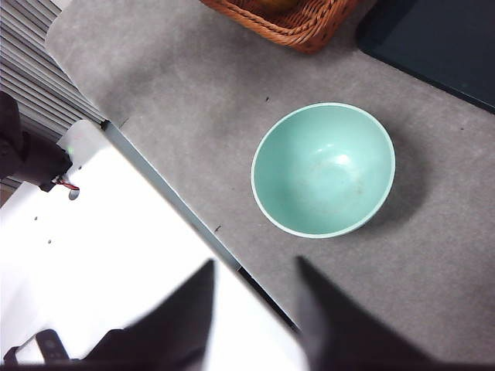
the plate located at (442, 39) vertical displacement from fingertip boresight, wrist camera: Up: 8.0 cm.
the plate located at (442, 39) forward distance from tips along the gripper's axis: 25.9 cm.
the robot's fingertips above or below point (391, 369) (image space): Above.
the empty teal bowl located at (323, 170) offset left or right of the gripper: Right: 6.8 cm.
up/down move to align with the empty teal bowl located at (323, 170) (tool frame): Down: 3.9 cm.
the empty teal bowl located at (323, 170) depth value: 34.1 cm.
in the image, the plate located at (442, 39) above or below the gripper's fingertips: Above.
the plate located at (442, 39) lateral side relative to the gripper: Right.
